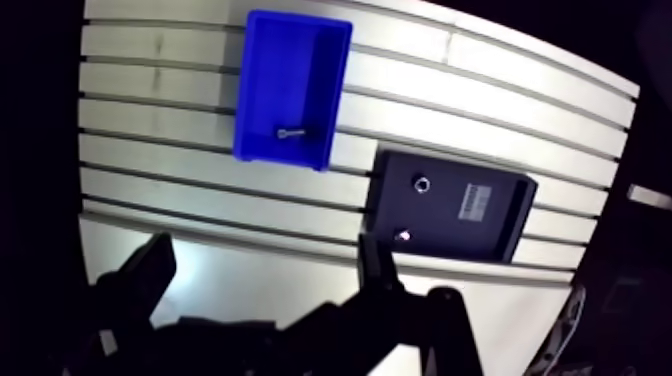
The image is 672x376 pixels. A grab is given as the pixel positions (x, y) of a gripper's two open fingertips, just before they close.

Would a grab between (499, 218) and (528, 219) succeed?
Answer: Yes

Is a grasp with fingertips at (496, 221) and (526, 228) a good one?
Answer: Yes

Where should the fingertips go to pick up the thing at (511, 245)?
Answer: [[461, 176], [466, 155]]

